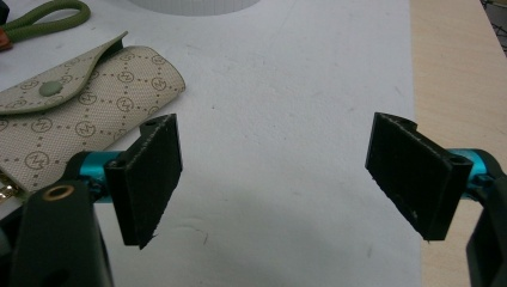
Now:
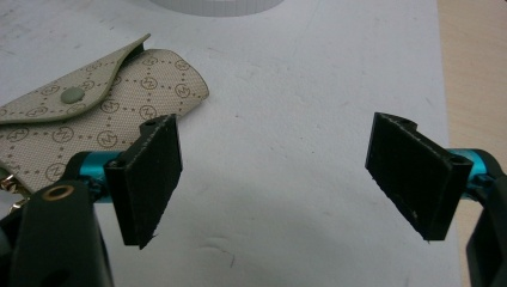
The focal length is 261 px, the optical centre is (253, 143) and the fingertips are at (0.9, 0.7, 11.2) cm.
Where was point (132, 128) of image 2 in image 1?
[109, 119]
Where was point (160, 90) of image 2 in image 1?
[137, 83]
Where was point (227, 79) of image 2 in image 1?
[205, 73]
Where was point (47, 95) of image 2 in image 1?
[26, 89]
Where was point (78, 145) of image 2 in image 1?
[57, 134]
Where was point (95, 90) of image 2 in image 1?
[72, 83]
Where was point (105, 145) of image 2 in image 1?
[83, 134]
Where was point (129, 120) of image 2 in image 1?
[107, 111]
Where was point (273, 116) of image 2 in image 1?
[248, 107]
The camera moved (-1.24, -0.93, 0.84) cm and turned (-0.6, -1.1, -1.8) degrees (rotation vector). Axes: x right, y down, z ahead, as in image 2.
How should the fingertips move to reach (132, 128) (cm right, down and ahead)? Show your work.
Match in image 1: (109, 119)
Lens distortion: small
Without the rotation = (109, 119) rotated by (0.6, 1.1, 1.8) degrees = (116, 112)
Parallax in x = 116 − 132 = -16 px
Pixels from centre = 116 − 253 = -137 px
Depth = (focal length × move right − pixels from centre × move ahead) / parallax = (261 × (-1.24) − (-137) × 0.84) / (-16) = (-323.64 − (-115.08)) / (-16) = -208.56 / (-16) = 13.0 cm
Right of the camera = (x − centre x) × depth / focal length = (132 − 253) × 13.0 / 261 = -6.0 cm
Down from the camera = (y − centre y) × depth / focal length = (128 − 143) × 13.0 / 261 = -0.7 cm
From the fingertips = (right, down, depth) − fingertips = (-6.0, -0.7, 13.0) − (0.9, 0.7, 11.2) = (-6.9, -1.4, 1.8) cm
Is that point where the fingertips would close? no
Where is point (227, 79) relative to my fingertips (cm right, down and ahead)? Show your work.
Match in image 1: (205, 73)
Lens distortion: small
Without the rotation = (205, 73) rotated by (0.6, 1.1, 1.8) degrees = (212, 69)
Parallax in x = 212 − 227 = -15 px
Pixels from centre = 212 − 253 = -41 px
Depth = (focal length × move right − pixels from centre × move ahead) / parallax = (261 × (-1.24) − (-41) × 0.84) / (-15) = (-323.64 − (-34.44)) / (-15) = -289.2 / (-15) = 19.3 cm
Right of the camera = (x − centre x) × depth / focal length = (227 − 253) × 19.3 / 261 = -1.9 cm
Down from the camera = (y − centre y) × depth / focal length = (79 − 143) × 19.3 / 261 = -4.7 cm
From the fingertips = (right, down, depth) − fingertips = (-1.9, -4.7, 19.3) − (0.9, 0.7, 11.2) = (-2.8, -5.4, 8.1) cm
Is that point where the fingertips would close? no
